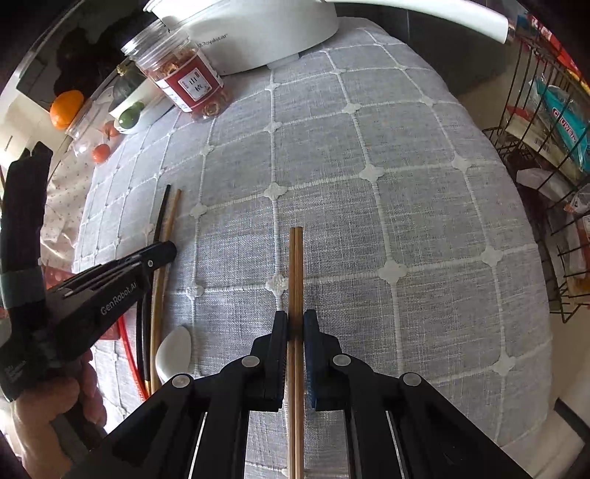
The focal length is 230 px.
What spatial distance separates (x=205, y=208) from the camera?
0.589ft

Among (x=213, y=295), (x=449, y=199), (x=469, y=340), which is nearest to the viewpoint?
(x=469, y=340)

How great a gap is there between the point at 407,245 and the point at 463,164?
0.081 m

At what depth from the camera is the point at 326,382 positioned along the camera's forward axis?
0.071 metres

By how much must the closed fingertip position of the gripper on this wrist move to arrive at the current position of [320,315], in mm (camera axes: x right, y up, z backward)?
(13, 3, -4)

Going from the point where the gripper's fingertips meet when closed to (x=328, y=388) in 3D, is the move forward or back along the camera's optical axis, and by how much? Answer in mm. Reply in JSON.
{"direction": "back", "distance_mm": 60}

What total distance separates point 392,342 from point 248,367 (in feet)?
0.275

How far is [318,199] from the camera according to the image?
0.151 metres

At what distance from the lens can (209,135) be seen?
20.4 centimetres

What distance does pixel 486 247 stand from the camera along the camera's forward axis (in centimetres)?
10.7

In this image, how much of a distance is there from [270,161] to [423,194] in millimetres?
118

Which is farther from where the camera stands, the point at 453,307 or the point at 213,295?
the point at 213,295

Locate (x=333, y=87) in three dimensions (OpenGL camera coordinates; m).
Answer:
(0.035, 0.166, -0.171)

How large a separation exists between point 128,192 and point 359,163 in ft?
0.923

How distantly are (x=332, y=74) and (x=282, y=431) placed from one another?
0.315 metres

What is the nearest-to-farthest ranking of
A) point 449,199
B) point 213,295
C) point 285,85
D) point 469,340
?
point 469,340
point 449,199
point 213,295
point 285,85

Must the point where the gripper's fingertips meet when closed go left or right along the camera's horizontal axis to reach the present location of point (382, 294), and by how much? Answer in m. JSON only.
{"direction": "right", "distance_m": 0.048}

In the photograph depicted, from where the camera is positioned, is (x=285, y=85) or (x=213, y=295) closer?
(x=213, y=295)

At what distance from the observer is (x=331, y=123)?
0.530 ft

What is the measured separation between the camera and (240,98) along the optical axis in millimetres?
205

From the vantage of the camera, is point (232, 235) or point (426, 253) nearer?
point (426, 253)

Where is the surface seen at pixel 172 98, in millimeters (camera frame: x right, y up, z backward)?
(-136, 175, -174)

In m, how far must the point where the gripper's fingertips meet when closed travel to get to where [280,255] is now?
0.046

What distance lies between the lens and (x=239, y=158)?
18.1cm

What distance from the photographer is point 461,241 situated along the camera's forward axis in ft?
0.376

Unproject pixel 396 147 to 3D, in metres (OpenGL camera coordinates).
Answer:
(0.073, 0.082, -0.141)

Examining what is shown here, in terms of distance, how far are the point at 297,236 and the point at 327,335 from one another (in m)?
0.062
